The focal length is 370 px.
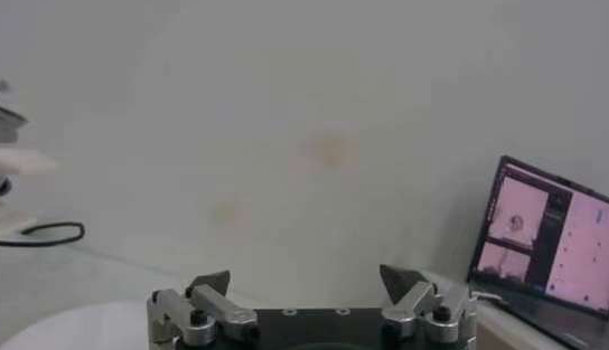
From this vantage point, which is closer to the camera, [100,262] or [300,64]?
[100,262]

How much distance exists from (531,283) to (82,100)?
2.962 ft

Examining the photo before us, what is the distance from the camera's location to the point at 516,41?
78.2 centimetres

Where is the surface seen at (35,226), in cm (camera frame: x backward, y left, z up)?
(-61.1, 46.5, -8.9)

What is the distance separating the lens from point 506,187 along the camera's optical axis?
716mm

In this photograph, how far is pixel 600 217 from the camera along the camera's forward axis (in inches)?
30.35

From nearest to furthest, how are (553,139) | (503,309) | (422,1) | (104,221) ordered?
1. (503,309)
2. (104,221)
3. (422,1)
4. (553,139)

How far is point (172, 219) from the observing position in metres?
0.666

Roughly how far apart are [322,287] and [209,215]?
0.267 metres

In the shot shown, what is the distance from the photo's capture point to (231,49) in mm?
669

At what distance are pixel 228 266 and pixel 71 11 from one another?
52.5cm

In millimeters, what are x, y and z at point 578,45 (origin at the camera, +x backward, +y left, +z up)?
(-813, -583, 276)

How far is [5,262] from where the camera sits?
507 mm

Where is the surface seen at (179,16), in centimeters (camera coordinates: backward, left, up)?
(-65.0, 22.1, 28.0)

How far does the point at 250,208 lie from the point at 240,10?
360 mm

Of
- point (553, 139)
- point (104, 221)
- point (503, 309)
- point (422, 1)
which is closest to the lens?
point (503, 309)

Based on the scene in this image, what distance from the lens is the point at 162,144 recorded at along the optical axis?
656 mm

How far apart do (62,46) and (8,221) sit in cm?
42.8

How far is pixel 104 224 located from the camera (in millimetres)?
643

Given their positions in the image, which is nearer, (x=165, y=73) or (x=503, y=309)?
(x=503, y=309)

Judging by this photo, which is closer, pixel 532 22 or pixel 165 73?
pixel 165 73

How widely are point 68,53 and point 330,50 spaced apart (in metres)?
0.462

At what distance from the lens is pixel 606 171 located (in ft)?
2.812
